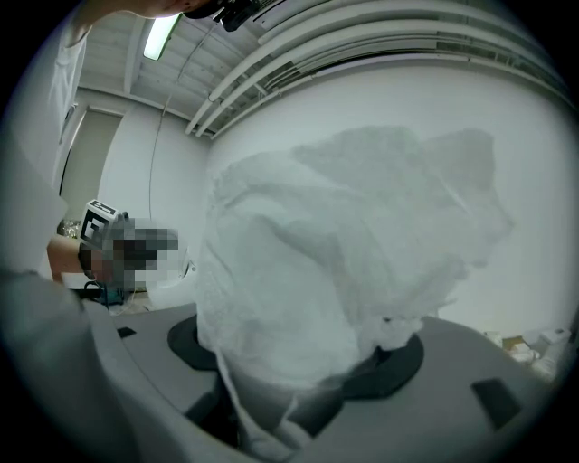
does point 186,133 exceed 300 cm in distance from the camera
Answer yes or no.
No.
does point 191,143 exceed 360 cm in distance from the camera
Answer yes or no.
No.
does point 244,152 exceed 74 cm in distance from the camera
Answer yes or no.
Yes.
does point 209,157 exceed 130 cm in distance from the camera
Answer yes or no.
Yes.
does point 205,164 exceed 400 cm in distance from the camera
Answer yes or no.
No.
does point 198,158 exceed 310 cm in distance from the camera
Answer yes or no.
No.
